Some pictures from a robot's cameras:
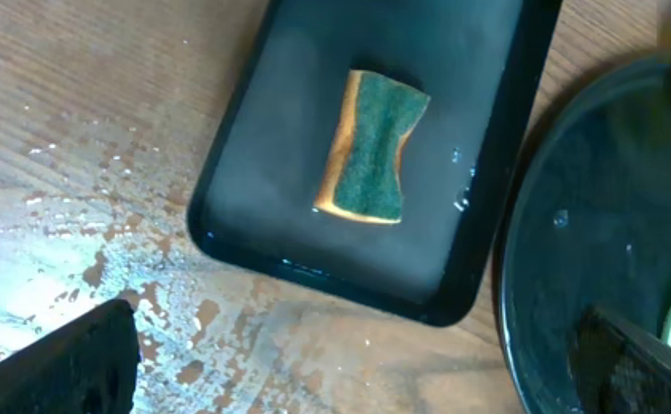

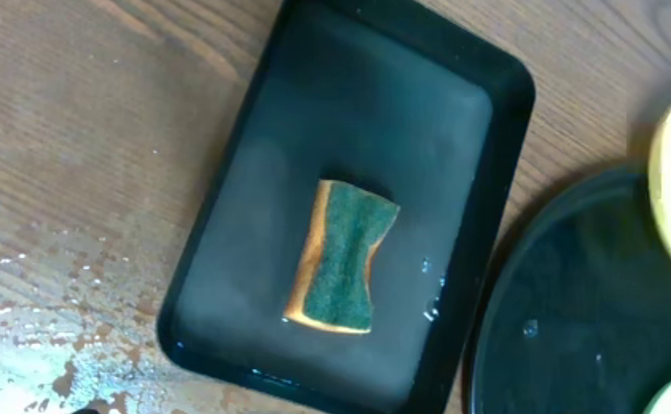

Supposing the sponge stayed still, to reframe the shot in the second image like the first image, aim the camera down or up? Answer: down
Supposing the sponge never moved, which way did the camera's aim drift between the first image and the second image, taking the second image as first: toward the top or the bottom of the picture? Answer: the bottom
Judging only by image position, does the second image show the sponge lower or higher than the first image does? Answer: lower
